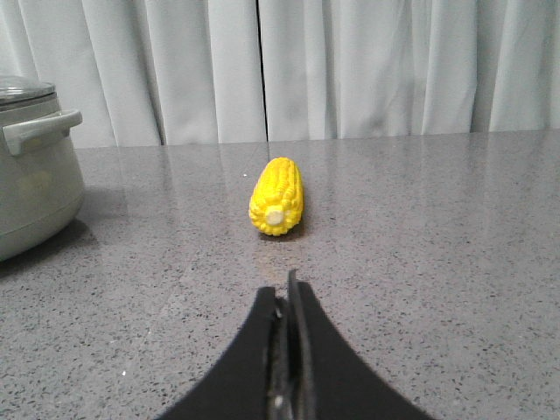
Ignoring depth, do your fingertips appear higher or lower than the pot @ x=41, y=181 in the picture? lower
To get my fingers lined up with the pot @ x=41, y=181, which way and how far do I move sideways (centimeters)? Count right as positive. -21.1
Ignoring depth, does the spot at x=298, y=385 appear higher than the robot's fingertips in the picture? no
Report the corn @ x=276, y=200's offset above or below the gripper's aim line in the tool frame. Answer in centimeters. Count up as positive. -6.4
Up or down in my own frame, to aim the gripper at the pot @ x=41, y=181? down
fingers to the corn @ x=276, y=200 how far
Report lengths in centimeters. 26.8
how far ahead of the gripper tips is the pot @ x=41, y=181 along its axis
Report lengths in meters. 0.262
